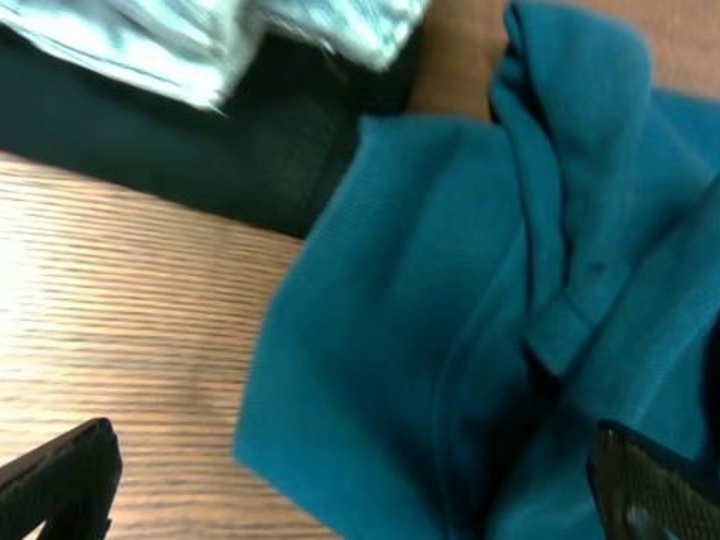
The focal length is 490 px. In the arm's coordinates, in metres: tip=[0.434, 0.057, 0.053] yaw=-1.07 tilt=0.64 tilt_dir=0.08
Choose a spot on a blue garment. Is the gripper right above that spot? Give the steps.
Blue garment: at (564, 270)
Where the gripper would land: (303, 403)
Offset right in the image ≈ 0.079 m
Offset up in the image ≈ 0.041 m
Image right, in the arm's axes = (cos(yaw), sin(yaw)) = (cos(-1.07), sin(-1.07)) = (0.480, -0.877)
Image up, in the arm's axes = (-sin(yaw), cos(yaw)) = (0.877, 0.480)
Move = offset right * image right + offset up * image up = 0.079 * (0.480, -0.877) + 0.041 * (0.877, 0.480) = (0.074, -0.050) m
Target = tip + move = (0.434, 0.057) + (0.074, -0.050) = (0.508, 0.007) m
Length of the move = sqrt(0.074^2 + (-0.050)^2) = 0.089 m
Lined up (within 0.02 m)? 0.089 >= 0.02, so no
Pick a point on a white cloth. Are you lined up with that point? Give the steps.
White cloth: at (171, 45)
Where the gripper would land: (303, 403)
Offset right in the image ≈ -0.038 m
Offset up in the image ≈ 0.078 m
Image right, in the arm's axes = (cos(yaw), sin(yaw)) = (cos(-1.07), sin(-1.07)) = (0.480, -0.877)
Image up, in the arm's axes = (-sin(yaw), cos(yaw)) = (0.877, 0.480)
Move = offset right * image right + offset up * image up = -0.038 * (0.480, -0.877) + 0.078 * (0.877, 0.480) = (0.050, 0.071) m
Target = tip + move = (0.434, 0.057) + (0.050, 0.071) = (0.484, 0.128) m
Length of the move = sqrt(0.050^2 + 0.071^2) = 0.087 m
Lined up (within 0.02 m)? 0.087 >= 0.02, so no
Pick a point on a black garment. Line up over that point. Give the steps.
Black garment: at (248, 164)
Where the gripper would land: (303, 403)
Offset right in the image ≈ -0.020 m
Offset up in the image ≈ 0.068 m
Image right, in the arm's axes = (cos(yaw), sin(yaw)) = (cos(-1.07), sin(-1.07)) = (0.480, -0.877)
Image up, in the arm's axes = (-sin(yaw), cos(yaw)) = (0.877, 0.480)
Move = offset right * image right + offset up * image up = -0.020 * (0.480, -0.877) + 0.068 * (0.877, 0.480) = (0.050, 0.050) m
Target = tip + move = (0.434, 0.057) + (0.050, 0.050) = (0.484, 0.107) m
Length of the move = sqrt(0.050^2 + 0.050^2) = 0.071 m
Lined up to begin with (within 0.02 m)? 0.071 >= 0.02, so no
